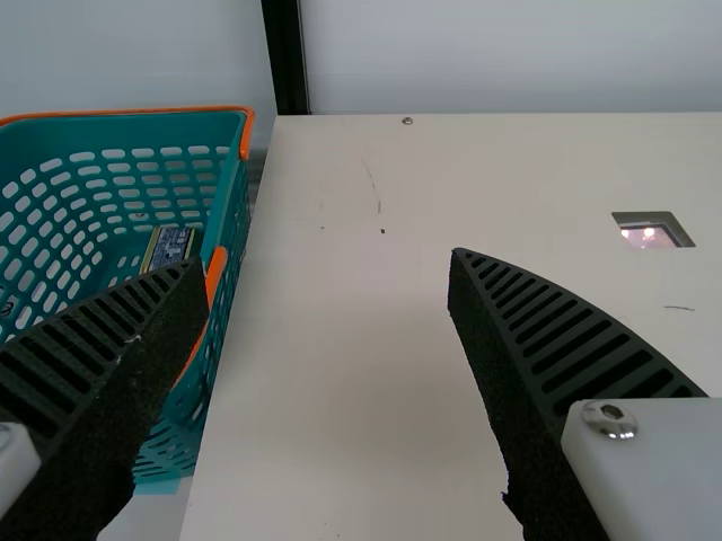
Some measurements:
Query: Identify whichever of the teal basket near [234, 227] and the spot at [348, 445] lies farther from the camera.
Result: The teal basket near [234, 227]
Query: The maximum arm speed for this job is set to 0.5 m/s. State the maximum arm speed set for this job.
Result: The maximum arm speed is 0.5 m/s.
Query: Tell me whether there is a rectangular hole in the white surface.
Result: Yes, there is.
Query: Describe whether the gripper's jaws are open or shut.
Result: The gripper's jaws are wide open.
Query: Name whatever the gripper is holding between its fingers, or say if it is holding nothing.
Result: Nothing
